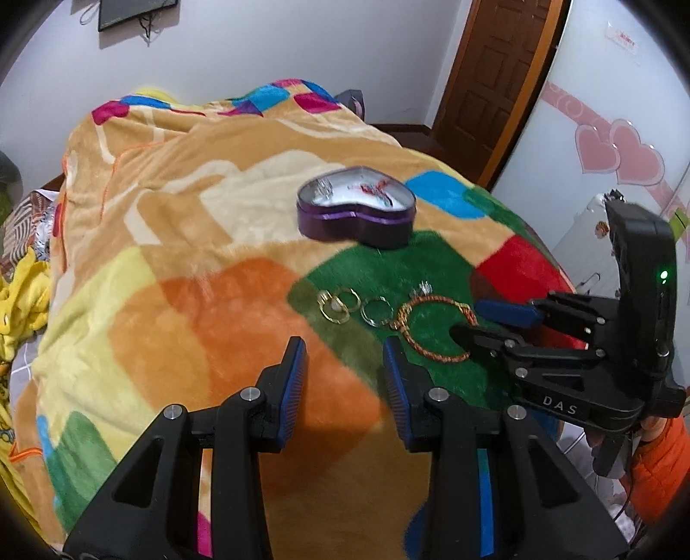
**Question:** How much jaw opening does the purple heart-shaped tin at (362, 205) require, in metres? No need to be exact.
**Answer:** 0.10 meters.

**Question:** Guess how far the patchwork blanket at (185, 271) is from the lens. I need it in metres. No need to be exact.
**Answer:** 0.16 meters.

